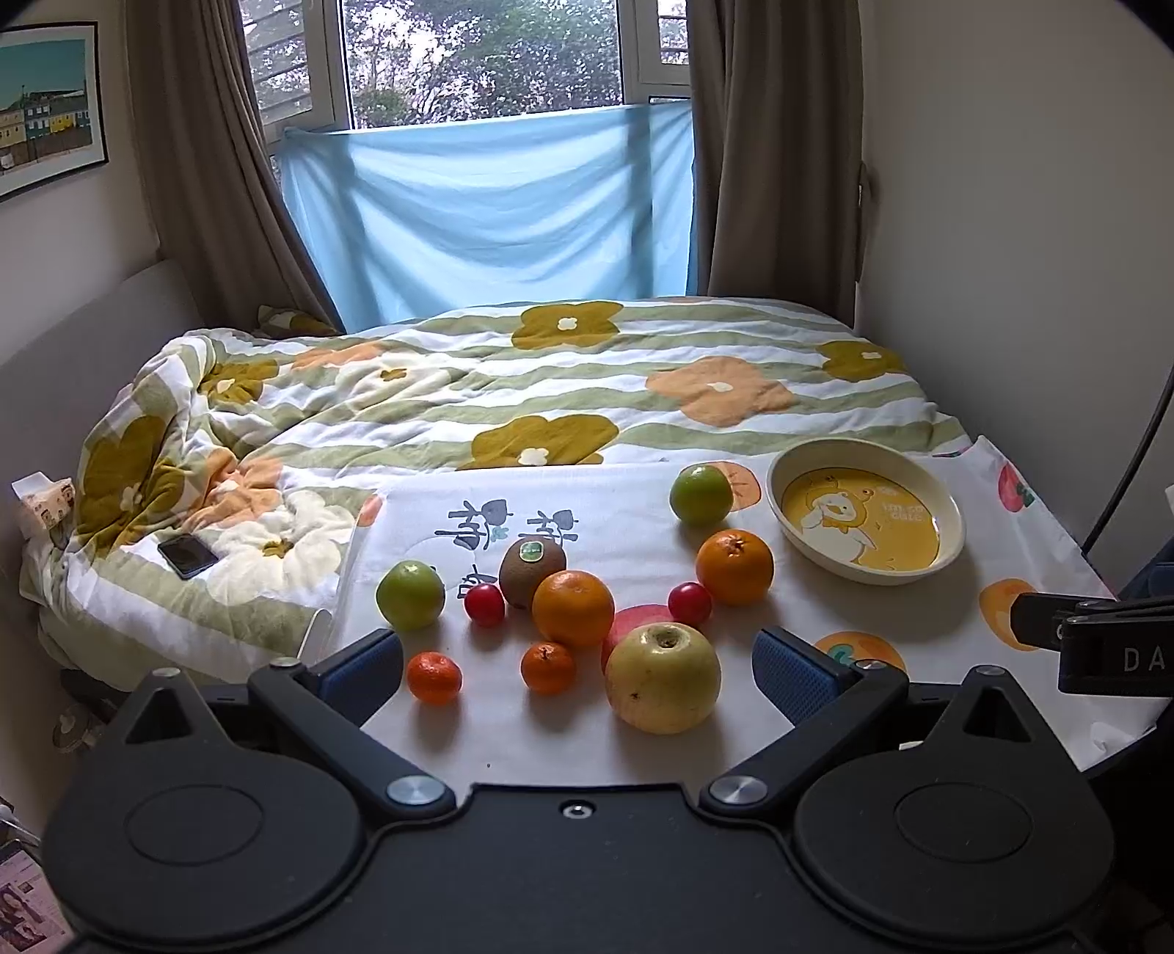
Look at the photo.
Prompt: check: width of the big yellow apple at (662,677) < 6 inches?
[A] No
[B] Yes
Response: B

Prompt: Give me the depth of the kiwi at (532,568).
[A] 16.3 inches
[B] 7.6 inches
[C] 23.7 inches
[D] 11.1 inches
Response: A

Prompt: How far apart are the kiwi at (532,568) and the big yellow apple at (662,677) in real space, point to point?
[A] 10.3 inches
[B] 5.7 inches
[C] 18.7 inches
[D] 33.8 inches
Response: B

